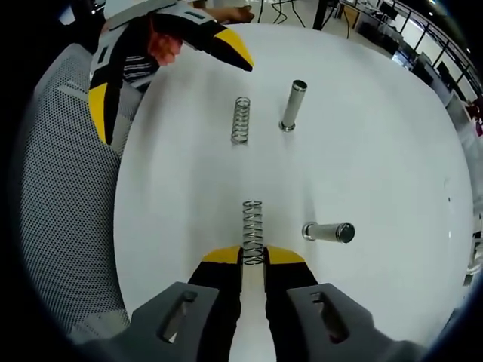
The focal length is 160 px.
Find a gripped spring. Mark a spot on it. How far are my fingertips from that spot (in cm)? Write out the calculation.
Where the fingertips would meet: pixel (252, 251), depth ≈ 12.5 cm
Gripped spring: pixel (253, 222), depth ≈ 12.8 cm
Forward = object depth - fingertip depth = 12.8 - 12.5 = 0.3 cm
Right of the fingertips ≈ 0.1 cm
Down from the fingertips ≈ -2.5 cm
Straight-line distance = √(forward² + right² + down²) = √(0.3² + 0.1² + (-2.5)²) = 2.5 cm
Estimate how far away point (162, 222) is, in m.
0.13
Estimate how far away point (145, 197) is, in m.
0.14
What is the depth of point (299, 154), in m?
0.15
